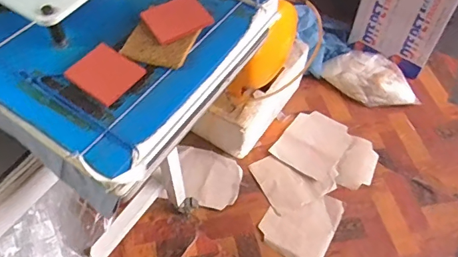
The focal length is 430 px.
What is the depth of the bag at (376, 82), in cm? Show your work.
Edges: (330, 59), (419, 103)
Real span ~ 39.7 cm
Apparent span = sqrt((419 - 330)**2 + (103 - 59)**2) = 99 px
Depth = focal length * real span / apparent span = 430 * 39.7 / 99 = 172.4 cm
